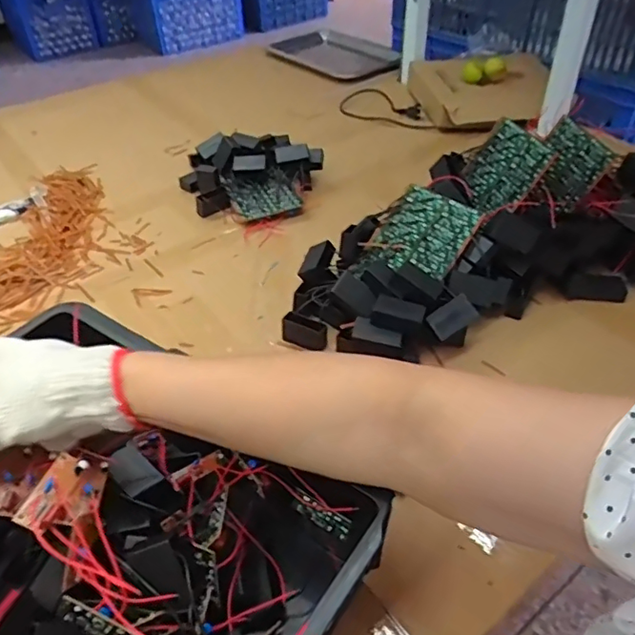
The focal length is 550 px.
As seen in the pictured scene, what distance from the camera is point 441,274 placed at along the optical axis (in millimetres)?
582

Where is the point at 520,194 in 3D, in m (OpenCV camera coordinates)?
(0.215, -0.131, 0.587)

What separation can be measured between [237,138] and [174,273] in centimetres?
27.7

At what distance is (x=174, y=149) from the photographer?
38.04 inches

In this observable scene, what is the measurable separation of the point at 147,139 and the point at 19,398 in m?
0.792

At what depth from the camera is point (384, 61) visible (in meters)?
1.335

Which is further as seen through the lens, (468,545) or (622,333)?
(622,333)

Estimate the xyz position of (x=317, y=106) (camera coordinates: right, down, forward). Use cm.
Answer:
(-0.1, -42.5, 111.2)

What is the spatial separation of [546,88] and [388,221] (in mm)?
714

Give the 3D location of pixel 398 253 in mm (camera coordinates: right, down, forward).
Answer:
(88, -70, 602)

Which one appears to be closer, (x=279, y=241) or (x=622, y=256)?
(x=622, y=256)

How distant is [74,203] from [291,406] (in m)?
0.628

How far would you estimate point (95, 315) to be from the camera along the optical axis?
0.469 m

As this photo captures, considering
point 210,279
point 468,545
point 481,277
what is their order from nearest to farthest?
1. point 468,545
2. point 481,277
3. point 210,279

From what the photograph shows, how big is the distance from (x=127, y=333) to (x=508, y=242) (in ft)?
1.296

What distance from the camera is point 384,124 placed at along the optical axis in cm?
103.7

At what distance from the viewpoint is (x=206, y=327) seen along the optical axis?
0.614m

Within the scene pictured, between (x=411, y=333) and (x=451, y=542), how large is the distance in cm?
18.8

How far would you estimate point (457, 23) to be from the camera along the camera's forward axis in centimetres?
127.8

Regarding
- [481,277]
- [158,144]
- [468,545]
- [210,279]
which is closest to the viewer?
[468,545]

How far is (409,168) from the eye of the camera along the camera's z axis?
1018 millimetres

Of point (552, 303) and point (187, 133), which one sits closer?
point (552, 303)

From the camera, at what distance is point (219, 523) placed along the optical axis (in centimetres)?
35.3
